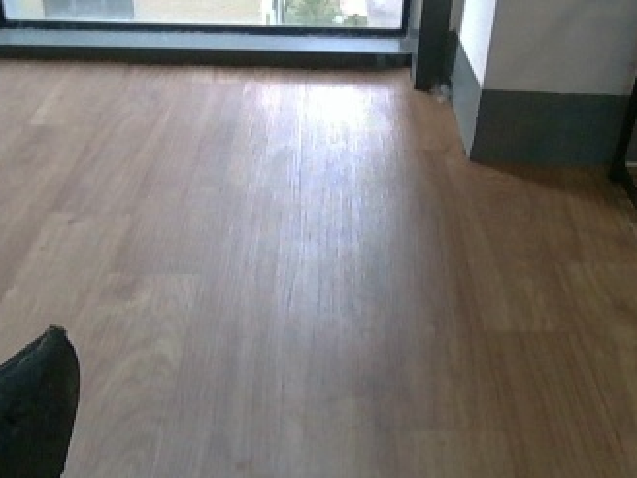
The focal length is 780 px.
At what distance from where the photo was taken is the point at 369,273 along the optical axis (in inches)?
35.86

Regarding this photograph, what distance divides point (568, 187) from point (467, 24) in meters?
0.319

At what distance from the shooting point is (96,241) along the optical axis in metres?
0.957

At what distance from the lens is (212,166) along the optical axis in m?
1.104

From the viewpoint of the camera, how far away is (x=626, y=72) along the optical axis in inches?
41.49

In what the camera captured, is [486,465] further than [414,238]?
No

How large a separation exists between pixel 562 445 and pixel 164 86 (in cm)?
90.6

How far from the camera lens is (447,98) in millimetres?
1315

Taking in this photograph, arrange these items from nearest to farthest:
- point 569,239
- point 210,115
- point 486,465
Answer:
1. point 486,465
2. point 569,239
3. point 210,115

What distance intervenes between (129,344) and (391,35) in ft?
3.044

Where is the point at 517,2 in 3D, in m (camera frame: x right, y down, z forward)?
(0.264, -0.313, 1.008)

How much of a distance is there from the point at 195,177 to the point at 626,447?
0.642 metres

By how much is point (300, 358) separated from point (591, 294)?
1.136 feet

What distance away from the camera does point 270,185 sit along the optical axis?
3.498 ft

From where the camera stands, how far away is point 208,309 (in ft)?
2.797

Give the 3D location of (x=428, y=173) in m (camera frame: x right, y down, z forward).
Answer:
(0.156, -0.094, 1.101)

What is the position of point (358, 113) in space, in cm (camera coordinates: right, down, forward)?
(6.5, -20.5, 125.8)

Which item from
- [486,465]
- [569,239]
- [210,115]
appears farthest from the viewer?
[210,115]

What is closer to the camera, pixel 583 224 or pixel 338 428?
pixel 338 428

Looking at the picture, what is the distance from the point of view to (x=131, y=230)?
976mm

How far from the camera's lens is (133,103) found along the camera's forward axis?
127.0 cm

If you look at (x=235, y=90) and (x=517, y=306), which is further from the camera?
(x=235, y=90)

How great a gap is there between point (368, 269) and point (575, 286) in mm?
240
